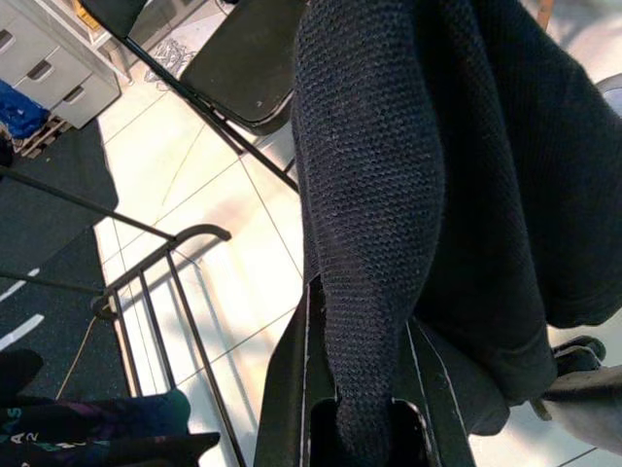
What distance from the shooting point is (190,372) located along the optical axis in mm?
973

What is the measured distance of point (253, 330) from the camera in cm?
95.4

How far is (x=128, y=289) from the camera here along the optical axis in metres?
1.12

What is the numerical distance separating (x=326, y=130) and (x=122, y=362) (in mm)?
1138

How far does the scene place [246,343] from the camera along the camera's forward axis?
0.95m

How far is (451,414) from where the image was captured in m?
0.06

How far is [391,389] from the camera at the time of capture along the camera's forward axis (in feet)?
0.20

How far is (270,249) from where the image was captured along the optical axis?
39.62 inches

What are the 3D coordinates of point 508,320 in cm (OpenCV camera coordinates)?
(5.4, 2.4, 10.8)

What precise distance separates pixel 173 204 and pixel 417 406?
3.938ft

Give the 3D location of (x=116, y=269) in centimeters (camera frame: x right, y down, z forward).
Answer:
(-58.4, 10.5, 115.4)

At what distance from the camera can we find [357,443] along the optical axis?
0.203 ft

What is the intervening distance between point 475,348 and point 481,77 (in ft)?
0.27

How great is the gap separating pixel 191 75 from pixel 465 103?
958 mm

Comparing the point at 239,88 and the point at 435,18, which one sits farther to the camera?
the point at 239,88

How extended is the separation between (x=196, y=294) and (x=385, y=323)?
1.05 metres

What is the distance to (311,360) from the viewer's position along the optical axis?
0.07 m

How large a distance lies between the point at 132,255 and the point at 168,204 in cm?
18.1

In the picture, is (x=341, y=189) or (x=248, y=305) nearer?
(x=341, y=189)

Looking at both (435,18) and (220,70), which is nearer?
(435,18)

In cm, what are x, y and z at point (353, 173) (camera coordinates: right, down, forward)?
(0.6, -0.9, 6.2)
